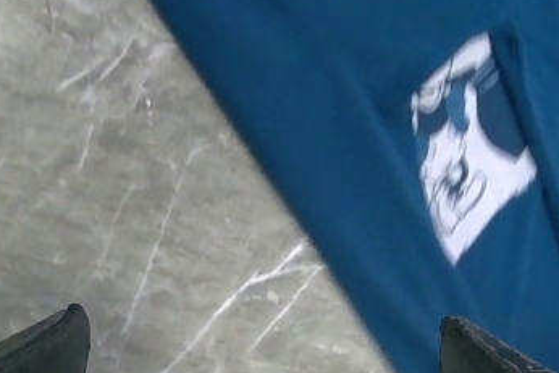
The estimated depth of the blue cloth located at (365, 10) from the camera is 333mm.
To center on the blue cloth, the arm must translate right.
